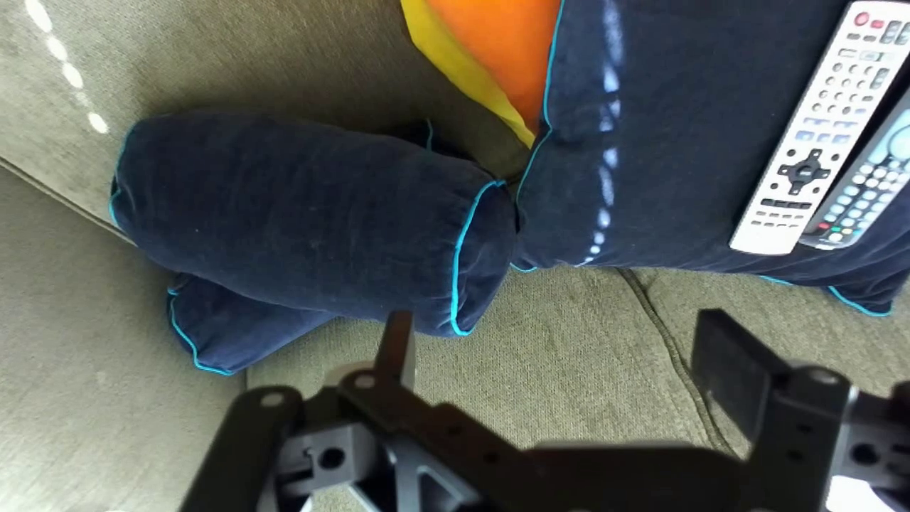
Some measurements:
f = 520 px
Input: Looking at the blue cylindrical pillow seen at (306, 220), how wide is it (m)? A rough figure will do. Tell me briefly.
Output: The blue cylindrical pillow seen at (306, 220) measures 0.18 metres across.
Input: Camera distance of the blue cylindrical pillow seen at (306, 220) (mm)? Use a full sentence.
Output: Along the camera's viewing axis, the blue cylindrical pillow seen at (306, 220) is 459 millimetres out.
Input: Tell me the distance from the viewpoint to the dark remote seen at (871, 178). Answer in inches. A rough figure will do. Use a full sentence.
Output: Looking through the camera, the dark remote seen at (871, 178) is about 15 inches away.
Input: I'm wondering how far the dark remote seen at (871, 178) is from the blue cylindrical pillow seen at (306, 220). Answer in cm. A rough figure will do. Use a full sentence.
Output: A string stretched from the blue cylindrical pillow seen at (306, 220) to the dark remote seen at (871, 178) would measure 45 centimetres.
